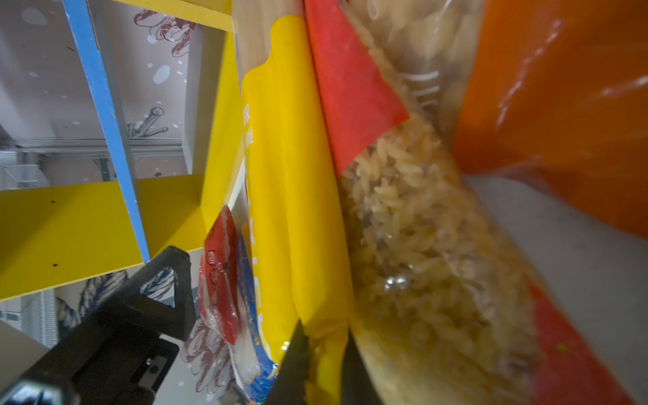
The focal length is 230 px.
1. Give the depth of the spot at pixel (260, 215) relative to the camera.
0.108 m
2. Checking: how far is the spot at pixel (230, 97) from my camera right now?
0.311 m
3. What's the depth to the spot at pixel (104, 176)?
0.684 m
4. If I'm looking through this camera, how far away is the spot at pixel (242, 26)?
0.130 m
